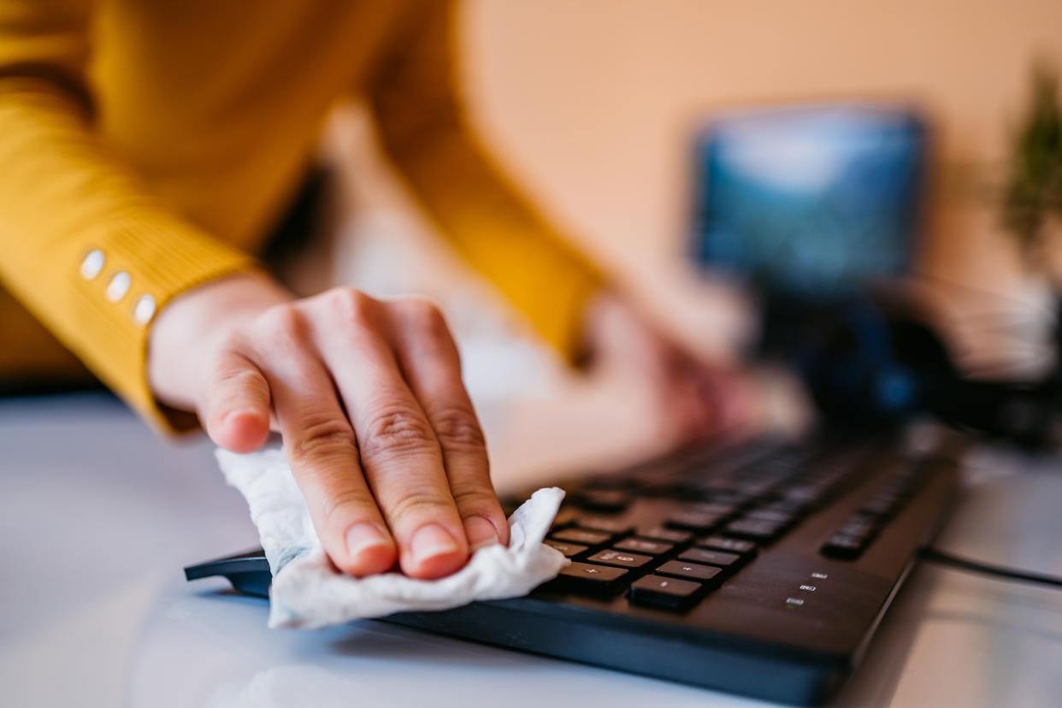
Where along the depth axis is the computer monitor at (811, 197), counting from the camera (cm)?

Approx. 196.1 cm

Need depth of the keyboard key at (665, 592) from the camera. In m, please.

Approx. 0.355 m

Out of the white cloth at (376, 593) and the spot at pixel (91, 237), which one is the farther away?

The spot at pixel (91, 237)

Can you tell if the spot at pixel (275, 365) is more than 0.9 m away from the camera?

No

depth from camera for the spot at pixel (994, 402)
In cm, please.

Approx. 79.2 cm

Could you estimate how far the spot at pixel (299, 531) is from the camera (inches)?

Approx. 15.5 in

